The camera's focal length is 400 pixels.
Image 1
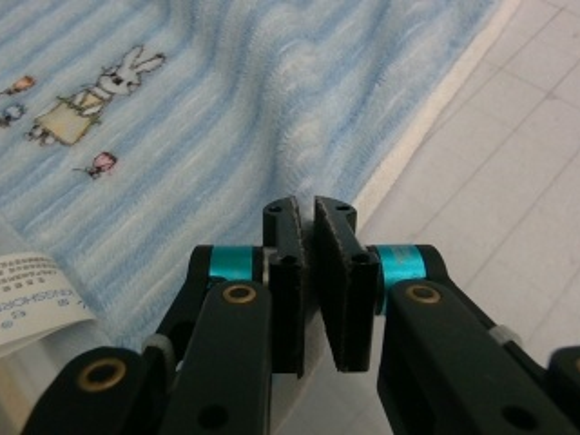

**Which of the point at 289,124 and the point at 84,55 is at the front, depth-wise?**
The point at 289,124

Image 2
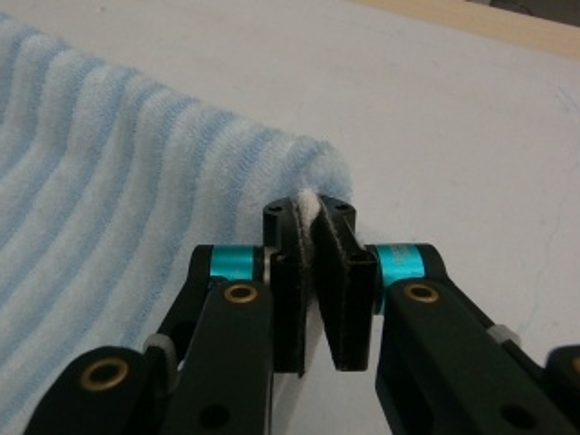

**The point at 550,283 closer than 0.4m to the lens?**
Yep

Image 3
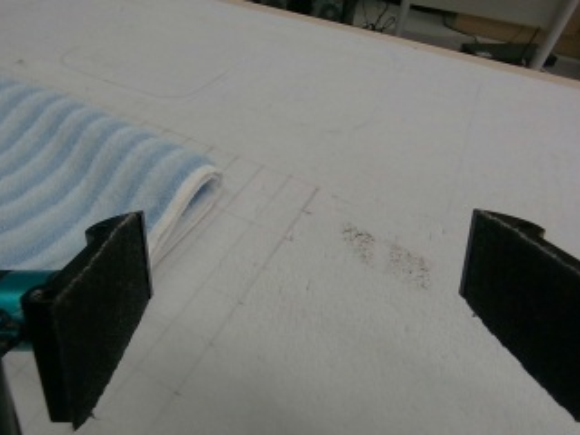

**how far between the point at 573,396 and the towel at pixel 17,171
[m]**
0.261m

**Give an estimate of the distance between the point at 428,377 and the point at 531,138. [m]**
0.229m

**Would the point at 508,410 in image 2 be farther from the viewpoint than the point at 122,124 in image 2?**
Nope

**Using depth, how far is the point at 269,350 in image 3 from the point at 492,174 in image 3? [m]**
0.197m

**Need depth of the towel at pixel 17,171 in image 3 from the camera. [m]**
0.218m

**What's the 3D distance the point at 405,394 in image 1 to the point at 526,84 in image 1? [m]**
0.136m

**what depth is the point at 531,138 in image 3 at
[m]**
0.310m

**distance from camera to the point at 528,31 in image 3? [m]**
2.008m

